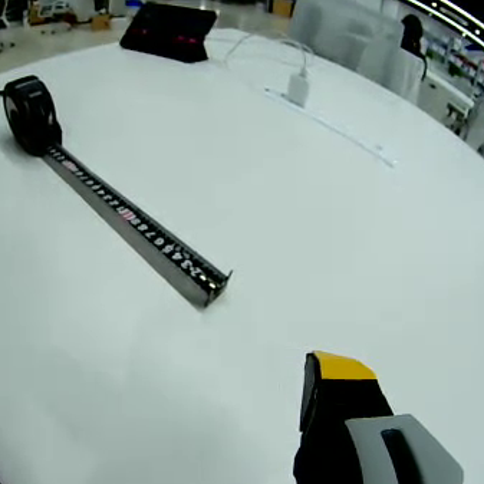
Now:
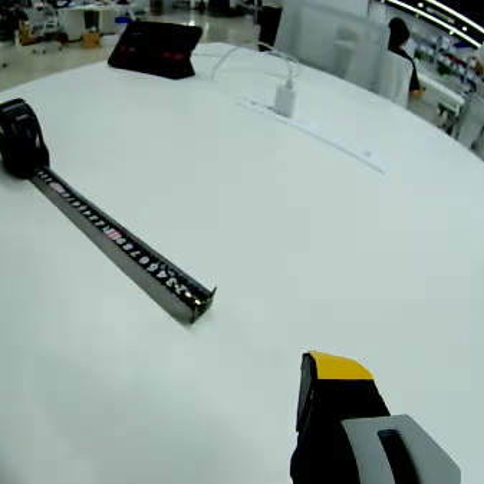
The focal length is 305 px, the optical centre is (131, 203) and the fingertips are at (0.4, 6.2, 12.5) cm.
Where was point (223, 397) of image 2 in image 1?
[232, 384]
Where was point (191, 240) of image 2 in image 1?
[206, 223]
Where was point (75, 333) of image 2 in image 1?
[86, 315]
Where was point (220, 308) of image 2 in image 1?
[234, 293]
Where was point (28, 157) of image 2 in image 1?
[40, 135]
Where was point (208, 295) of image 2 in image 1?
[223, 278]
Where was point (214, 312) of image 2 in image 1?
[229, 296]
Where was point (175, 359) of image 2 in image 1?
[186, 346]
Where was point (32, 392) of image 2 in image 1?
[39, 374]
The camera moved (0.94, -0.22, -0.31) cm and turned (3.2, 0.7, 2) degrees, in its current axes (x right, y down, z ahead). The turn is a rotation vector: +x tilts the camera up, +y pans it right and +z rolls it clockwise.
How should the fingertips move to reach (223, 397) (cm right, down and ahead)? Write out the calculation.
Match in image 1: (232, 384)
Lens distortion: too large to triangulate
Depth ≈ 15.5 cm
Right of the camera ≈ 5.7 cm
Down from the camera ≈ 12.0 cm
From the fingertips = (right, down, depth) - fingertips = (5.7, 12.0, 15.5) - (0.4, 6.2, 12.5) = (5.3, 5.8, 3.0) cm
Would the fingertips close on that exact spot? no
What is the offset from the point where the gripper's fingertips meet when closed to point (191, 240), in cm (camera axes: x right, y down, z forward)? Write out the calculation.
Match in image 1: (206, 223)
Lens distortion: too large to triangulate
Depth ≈ 25.5 cm
Right of the camera ≈ 5.2 cm
Down from the camera ≈ 3.2 cm
From the fingertips = (right, down, depth) - fingertips = (5.2, 3.2, 25.5) - (0.4, 6.2, 12.5) = (4.8, -3.0, 13.0) cm
Would the fingertips close on that exact spot? no
